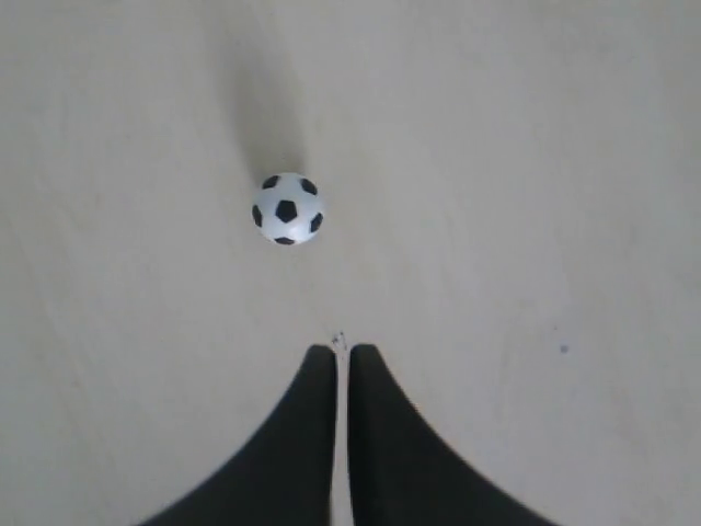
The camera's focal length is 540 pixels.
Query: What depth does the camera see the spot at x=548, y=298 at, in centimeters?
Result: 30.0
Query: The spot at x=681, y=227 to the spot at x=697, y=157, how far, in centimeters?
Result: 4.0
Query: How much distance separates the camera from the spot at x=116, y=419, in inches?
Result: 11.0
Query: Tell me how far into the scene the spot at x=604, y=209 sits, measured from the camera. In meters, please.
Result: 0.300
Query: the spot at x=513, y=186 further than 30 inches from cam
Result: No.
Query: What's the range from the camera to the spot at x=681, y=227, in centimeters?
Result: 30.6
